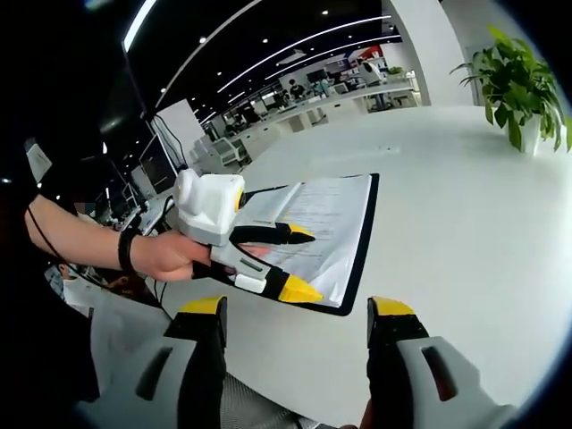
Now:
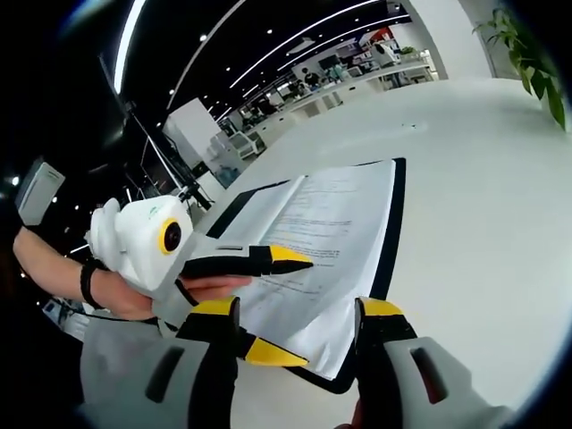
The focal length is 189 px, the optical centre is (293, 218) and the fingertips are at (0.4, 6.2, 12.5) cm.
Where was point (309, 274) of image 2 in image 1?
[313, 245]
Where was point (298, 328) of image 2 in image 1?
[315, 276]
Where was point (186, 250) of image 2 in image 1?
[236, 218]
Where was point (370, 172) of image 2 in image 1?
[352, 182]
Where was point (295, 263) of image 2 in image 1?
[304, 236]
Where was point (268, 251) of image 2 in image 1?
[287, 226]
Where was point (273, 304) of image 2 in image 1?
[290, 265]
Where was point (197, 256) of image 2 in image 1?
[242, 224]
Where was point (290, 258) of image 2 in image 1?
[302, 232]
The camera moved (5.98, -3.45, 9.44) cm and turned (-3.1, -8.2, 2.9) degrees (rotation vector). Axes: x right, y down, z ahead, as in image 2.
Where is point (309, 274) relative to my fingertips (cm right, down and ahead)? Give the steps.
Same point in image 1: (313, 245)
Lens distortion: small
Corrected for the turn = (313, 245) rotated by (3.1, 8.2, -2.9) degrees = (342, 233)
Disparity in y = 233 − 274 = -41 px
Pixels from centre = 233 − 218 = 15 px
Depth = (focal length × move down − pixels from centre × move ahead) / disparity = (189 × (-3.45) − 15 × 9.44) / (-41) = (-652.05 − 141.6) / (-41) = -793.65 / (-41) = 19.4 cm
Right of the camera ≈ 1.7 cm
Down from the camera ≈ 6.0 cm
From the fingertips = (right, down, depth) − fingertips = (1.7, 6.0, 19.4) − (0.4, 6.2, 12.5) = (1.3, -0.2, 6.9) cm
Between the fingers? no
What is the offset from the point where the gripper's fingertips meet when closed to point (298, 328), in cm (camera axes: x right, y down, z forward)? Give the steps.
Same point in image 1: (315, 276)
Lens distortion: too large to triangulate
Depth by eye ≈ 14.7 cm
Right of the camera ≈ 0.5 cm
Down from the camera ≈ 9.7 cm
From the fingertips = (right, down, depth) − fingertips = (0.5, 9.7, 14.7) − (0.4, 6.2, 12.5) = (0.1, 3.5, 2.2) cm
Between the fingers? no
